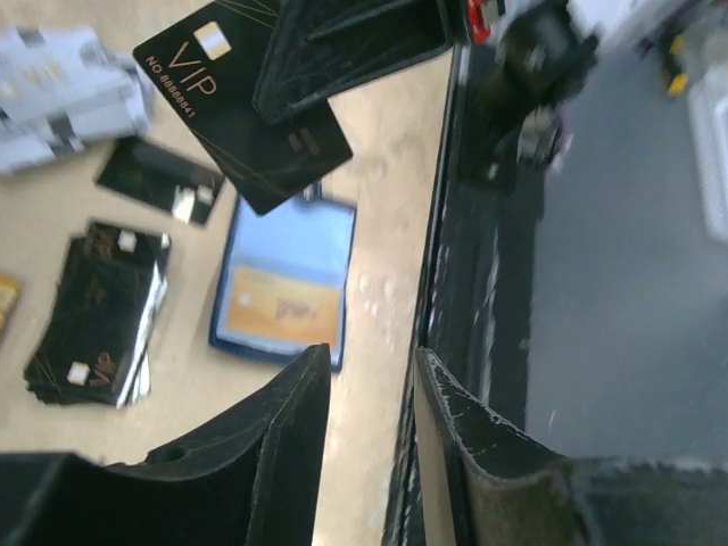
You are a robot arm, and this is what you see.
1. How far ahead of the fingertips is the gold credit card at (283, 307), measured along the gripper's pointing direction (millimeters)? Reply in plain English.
To be level with the gold credit card at (283, 307), the gripper must still advance 154 mm.
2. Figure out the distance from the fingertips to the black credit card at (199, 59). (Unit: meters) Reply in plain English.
The distance separating the black credit card at (199, 59) from the fingertips is 0.124 m.
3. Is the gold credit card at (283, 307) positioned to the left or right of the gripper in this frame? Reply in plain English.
The side of the gripper that the gold credit card at (283, 307) is on is the left.
